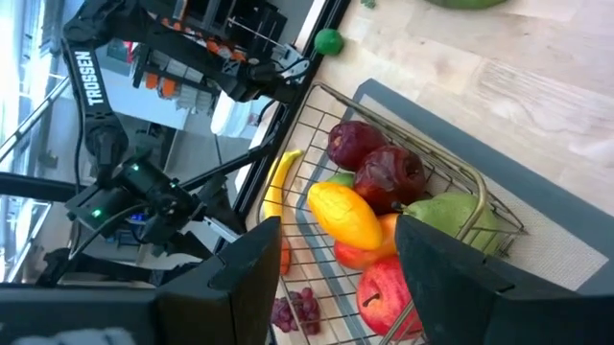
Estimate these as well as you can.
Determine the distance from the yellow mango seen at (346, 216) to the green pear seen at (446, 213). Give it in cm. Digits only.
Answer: 9.7
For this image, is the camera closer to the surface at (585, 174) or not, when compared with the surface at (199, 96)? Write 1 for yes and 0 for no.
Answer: 1
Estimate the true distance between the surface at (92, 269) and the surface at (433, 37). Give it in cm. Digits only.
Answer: 89.0
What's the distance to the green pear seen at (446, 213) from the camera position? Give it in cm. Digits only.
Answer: 25.9
